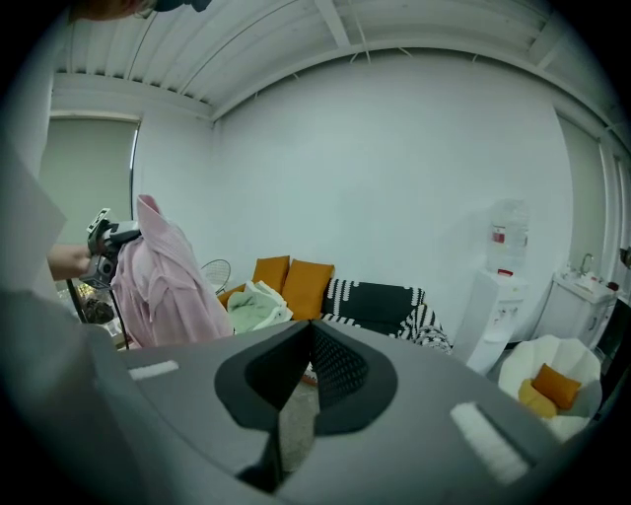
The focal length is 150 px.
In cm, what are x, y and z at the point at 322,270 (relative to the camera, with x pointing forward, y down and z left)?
(129.1, 18.7, -7.7)

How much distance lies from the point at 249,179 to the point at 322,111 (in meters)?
1.110

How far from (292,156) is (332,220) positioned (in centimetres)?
78.8

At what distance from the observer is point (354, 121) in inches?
40.37

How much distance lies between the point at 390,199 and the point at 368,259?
1.702ft

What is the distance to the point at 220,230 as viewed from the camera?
2058 mm

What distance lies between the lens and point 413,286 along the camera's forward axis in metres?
1.061

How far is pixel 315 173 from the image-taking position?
4.210ft

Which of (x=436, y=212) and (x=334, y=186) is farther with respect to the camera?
(x=334, y=186)

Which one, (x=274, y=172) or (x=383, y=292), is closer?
(x=383, y=292)

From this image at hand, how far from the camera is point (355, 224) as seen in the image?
3.966ft

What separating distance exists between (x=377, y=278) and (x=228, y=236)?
1.999 metres

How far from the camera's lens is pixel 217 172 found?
6.272 ft

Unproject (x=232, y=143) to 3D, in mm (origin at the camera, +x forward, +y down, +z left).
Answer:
(1713, -1519, 1173)

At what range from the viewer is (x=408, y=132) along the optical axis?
868 millimetres

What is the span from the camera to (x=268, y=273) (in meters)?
1.478

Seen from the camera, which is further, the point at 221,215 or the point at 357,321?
the point at 221,215

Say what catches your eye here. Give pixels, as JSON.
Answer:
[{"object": "pink cloth", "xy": [167, 287]}]
